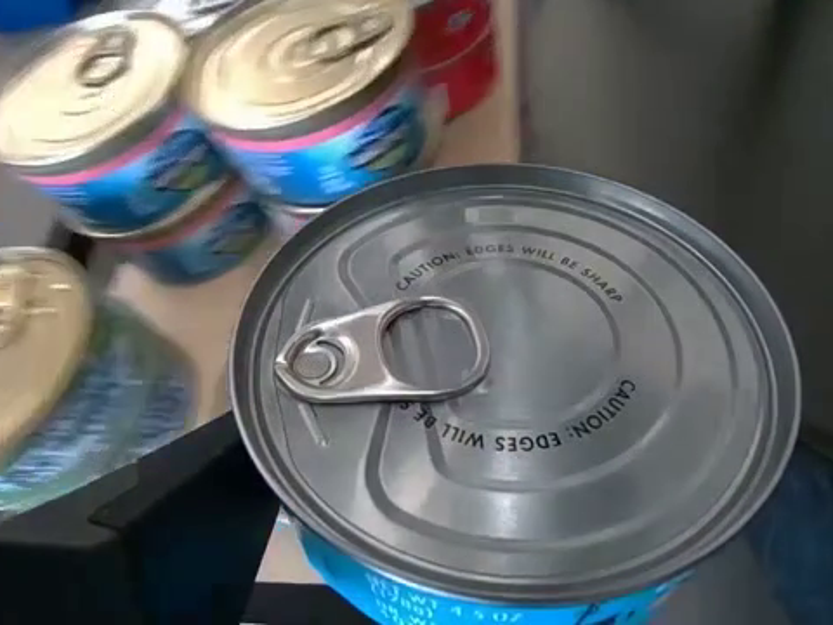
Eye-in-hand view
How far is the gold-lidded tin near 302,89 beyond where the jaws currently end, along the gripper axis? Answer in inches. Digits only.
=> 4.3
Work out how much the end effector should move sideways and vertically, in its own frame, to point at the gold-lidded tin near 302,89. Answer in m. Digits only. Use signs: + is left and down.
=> +0.062, -0.064
